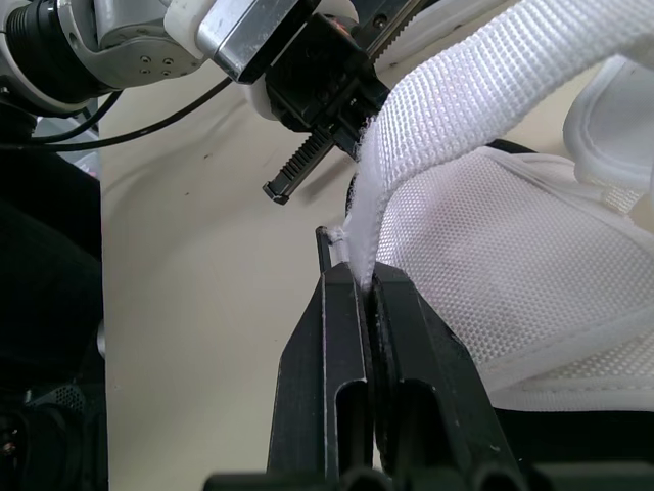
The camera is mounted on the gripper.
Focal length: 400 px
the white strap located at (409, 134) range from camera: 7.2 cm
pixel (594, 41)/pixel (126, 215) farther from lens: pixel (126, 215)
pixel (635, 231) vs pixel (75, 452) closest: pixel (635, 231)
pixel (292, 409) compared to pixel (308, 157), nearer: pixel (292, 409)
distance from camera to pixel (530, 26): 6.6 cm
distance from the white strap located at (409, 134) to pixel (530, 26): 2.6 cm
